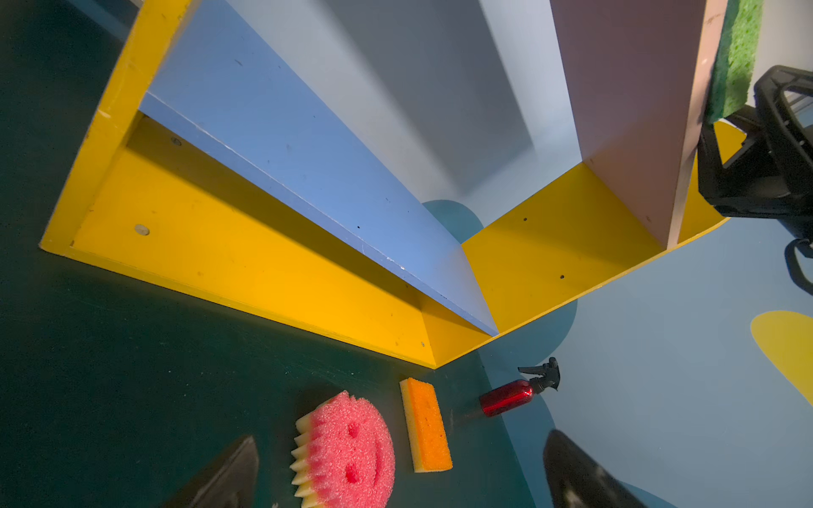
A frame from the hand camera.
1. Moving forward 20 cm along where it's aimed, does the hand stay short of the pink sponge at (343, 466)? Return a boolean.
False
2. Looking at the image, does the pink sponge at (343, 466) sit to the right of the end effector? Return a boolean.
False
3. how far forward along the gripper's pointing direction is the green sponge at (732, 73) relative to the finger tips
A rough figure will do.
Roughly 17 cm.
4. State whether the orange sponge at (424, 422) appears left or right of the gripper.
Hmm, right.
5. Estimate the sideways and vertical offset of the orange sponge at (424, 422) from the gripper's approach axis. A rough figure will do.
You'd move 4 cm right and 26 cm down.
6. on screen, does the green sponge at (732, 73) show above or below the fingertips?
In the photo, the green sponge at (732, 73) is above the fingertips.
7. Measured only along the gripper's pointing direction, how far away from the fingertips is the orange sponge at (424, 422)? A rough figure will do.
Estimated 21 cm.
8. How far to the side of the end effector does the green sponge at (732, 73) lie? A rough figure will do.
My estimate is 23 cm right.
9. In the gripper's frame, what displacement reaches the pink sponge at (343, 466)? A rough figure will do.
Shift 5 cm left, 15 cm down and 9 cm forward.
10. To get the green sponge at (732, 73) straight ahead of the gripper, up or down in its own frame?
Go up.
